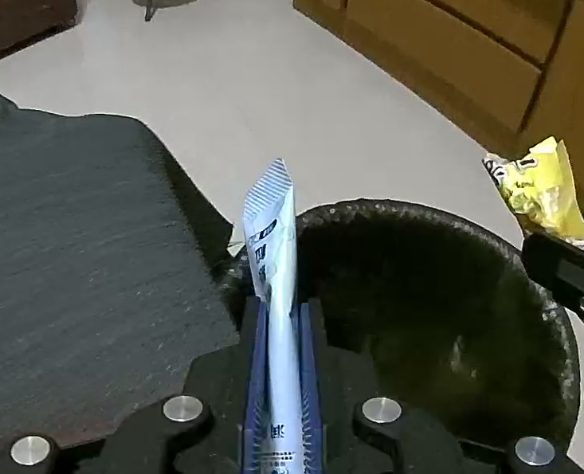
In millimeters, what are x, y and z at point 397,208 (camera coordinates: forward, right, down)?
(346, 76, -20)

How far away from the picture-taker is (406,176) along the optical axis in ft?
3.612

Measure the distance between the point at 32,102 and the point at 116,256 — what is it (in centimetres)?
130.7

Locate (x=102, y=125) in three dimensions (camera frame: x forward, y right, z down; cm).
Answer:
(23.1, -9.6, -5.5)

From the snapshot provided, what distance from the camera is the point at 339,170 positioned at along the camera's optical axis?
43.59 inches

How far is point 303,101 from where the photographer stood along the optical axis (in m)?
1.273

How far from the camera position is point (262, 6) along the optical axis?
165.3 cm

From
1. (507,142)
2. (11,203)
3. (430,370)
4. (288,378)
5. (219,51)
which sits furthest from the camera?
(219,51)

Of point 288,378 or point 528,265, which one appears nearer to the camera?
point 288,378

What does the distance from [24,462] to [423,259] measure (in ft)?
1.064

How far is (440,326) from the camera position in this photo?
1.193 feet

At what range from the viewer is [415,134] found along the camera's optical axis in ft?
3.951

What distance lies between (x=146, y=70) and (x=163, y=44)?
16.0 centimetres

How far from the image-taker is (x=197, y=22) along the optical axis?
155.2 cm

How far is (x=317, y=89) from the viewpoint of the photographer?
1312 millimetres

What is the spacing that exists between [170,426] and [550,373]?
275mm

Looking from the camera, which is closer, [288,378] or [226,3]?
[288,378]

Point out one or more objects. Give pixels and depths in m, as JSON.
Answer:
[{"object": "blue sachet", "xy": [272, 253], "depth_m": 0.125}]
